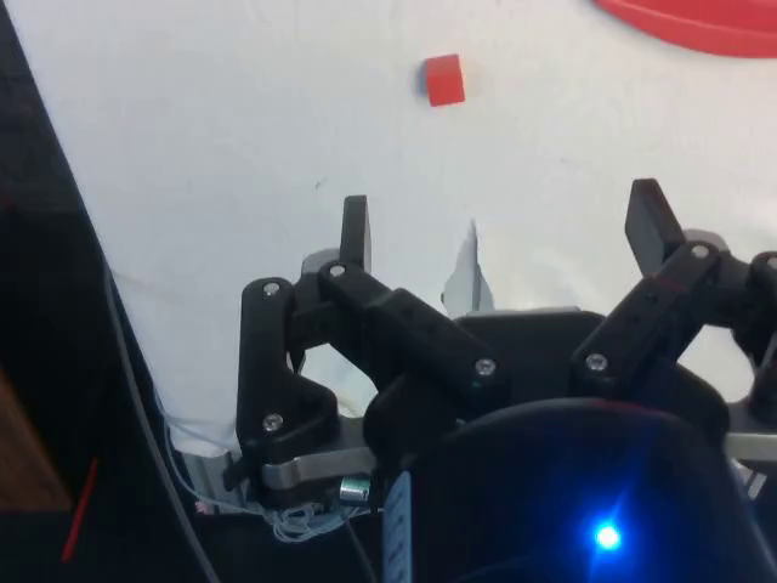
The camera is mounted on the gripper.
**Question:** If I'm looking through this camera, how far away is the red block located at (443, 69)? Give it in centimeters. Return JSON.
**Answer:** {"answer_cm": 60.7}

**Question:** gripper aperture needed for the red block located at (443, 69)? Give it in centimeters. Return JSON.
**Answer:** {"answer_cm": 2.9}

